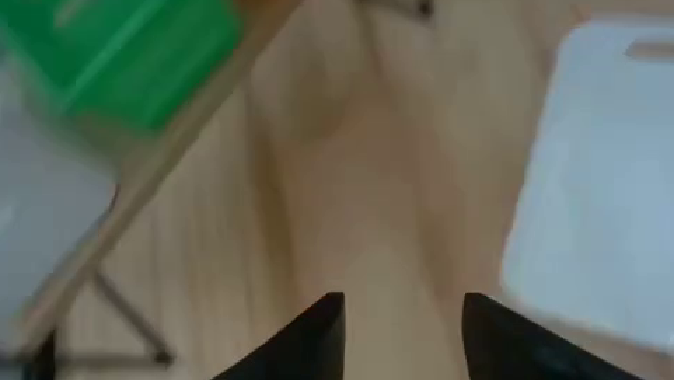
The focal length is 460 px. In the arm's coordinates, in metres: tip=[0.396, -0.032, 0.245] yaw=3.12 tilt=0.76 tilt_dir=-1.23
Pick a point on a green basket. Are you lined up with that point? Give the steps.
Green basket: pixel (119, 42)
Spot straight below the gripper: (493, 377)
Error right in the picture ~ -0.149 m
Error up in the picture ~ 0.149 m
Picture right, in the arm's axes = (cos(yaw), sin(yaw)) = (cos(3.12), sin(3.12)) = (-1.000, 0.022)
Picture up, in the arm's axes = (-sin(yaw), cos(yaw)) = (-0.022, -1.000)
Move = error right * picture right + error up * picture up = -0.149 * (-1.000, 0.022) + 0.149 * (-0.022, -1.000) = (0.146, -0.152) m
Goal = tip + move = (0.396, -0.032) + (0.146, -0.152) = (0.542, -0.184) m
Length of the move = sqrt(0.146**2 + (-0.152)**2) = 0.211 m
Lined up (within 0.02 m)? 0.211 >= 0.02, so no
